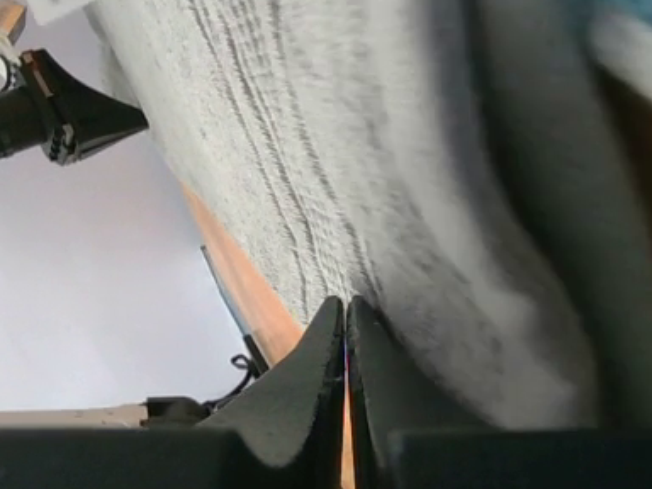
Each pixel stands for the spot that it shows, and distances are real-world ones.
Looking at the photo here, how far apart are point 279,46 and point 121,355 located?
3.085 ft

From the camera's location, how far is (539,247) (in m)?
0.073

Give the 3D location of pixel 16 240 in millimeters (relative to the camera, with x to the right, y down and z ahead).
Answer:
(-397, -6, 856)

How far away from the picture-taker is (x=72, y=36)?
0.765 m

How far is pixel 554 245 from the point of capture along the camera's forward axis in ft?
0.231

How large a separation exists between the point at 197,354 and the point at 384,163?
98.9 cm

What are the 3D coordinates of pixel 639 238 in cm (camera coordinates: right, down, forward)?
(2.9, -0.1, 5.9)

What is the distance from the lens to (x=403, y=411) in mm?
83

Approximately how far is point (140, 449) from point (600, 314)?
0.173ft

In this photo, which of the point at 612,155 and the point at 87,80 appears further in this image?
the point at 87,80

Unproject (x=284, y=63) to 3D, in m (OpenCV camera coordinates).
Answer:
(-0.008, -0.036, 0.128)

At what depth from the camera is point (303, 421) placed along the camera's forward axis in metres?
0.079

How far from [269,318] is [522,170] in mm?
415

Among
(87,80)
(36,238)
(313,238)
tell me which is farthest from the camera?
(36,238)

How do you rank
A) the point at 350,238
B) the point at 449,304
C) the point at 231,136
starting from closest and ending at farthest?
1. the point at 449,304
2. the point at 350,238
3. the point at 231,136

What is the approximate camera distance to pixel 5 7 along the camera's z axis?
631 mm

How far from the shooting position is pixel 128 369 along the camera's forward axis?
39.84 inches

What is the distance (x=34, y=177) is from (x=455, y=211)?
0.848 metres

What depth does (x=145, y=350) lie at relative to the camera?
1.009 meters

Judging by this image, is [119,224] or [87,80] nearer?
[87,80]

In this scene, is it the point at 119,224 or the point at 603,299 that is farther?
the point at 119,224

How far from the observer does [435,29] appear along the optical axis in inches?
2.53

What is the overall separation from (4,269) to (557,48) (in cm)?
92.2
